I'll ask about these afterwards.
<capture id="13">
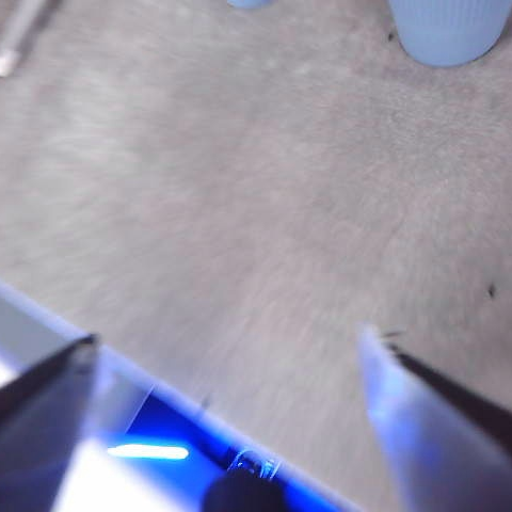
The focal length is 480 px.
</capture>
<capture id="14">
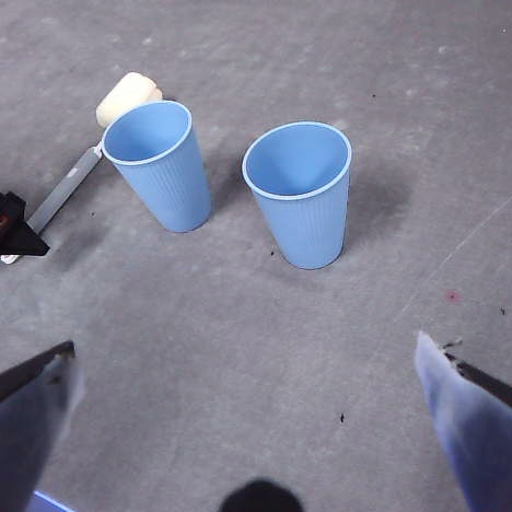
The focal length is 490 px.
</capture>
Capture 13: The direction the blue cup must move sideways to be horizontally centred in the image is left.
